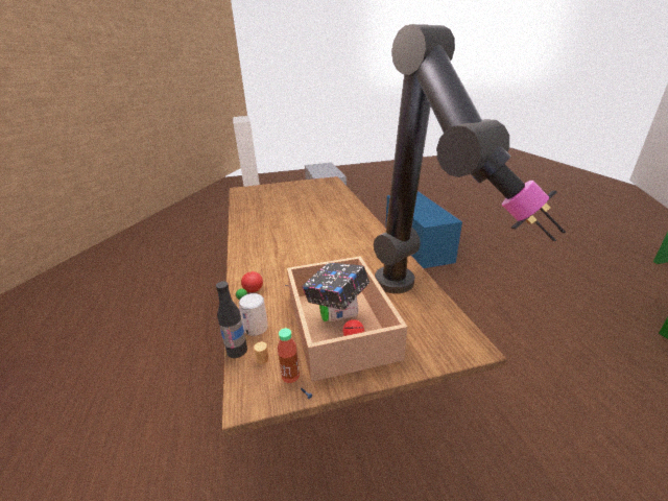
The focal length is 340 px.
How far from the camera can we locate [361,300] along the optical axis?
1.18 meters

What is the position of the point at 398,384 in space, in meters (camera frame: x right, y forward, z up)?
(0.163, 0.873, -0.341)

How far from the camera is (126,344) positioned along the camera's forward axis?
208.0 cm

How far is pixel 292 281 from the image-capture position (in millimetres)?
1084

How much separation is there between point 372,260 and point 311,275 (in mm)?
335

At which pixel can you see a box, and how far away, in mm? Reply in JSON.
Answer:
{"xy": [336, 285], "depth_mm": 968}

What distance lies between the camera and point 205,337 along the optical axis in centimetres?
211.3

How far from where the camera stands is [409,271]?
1.27 m

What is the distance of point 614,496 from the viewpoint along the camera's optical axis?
1.29 m

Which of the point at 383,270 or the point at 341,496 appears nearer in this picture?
the point at 383,270

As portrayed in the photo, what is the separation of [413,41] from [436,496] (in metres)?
1.53

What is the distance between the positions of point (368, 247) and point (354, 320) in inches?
22.48

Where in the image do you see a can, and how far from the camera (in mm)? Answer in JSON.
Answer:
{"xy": [254, 314], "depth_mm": 1003}

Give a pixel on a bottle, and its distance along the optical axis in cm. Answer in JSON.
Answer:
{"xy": [288, 357], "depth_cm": 84.5}

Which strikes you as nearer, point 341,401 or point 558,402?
point 341,401

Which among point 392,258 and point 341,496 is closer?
point 392,258

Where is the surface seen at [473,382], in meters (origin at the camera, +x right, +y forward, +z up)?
(0.713, 1.760, -0.676)

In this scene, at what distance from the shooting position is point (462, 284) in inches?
99.03

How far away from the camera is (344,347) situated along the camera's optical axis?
862mm

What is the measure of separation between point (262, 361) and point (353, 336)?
273 millimetres
